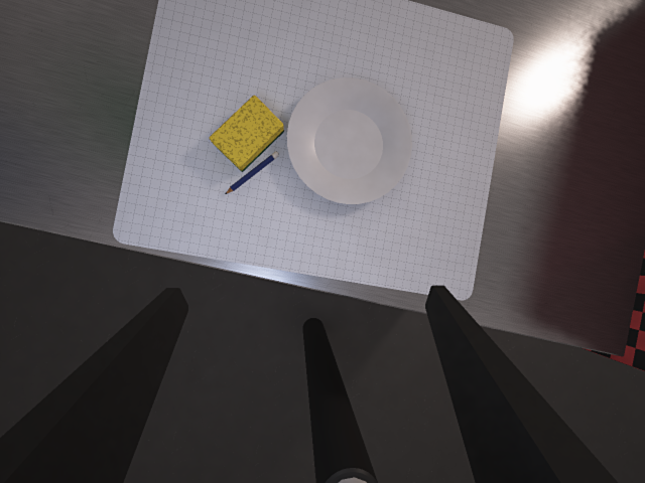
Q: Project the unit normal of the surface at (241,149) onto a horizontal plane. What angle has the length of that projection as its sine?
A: 0°
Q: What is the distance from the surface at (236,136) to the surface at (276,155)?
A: 57 mm
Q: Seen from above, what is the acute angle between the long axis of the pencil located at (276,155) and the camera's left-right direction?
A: 40°
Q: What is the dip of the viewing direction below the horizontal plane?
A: 84°
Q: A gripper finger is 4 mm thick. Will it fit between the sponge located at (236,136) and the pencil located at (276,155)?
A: yes
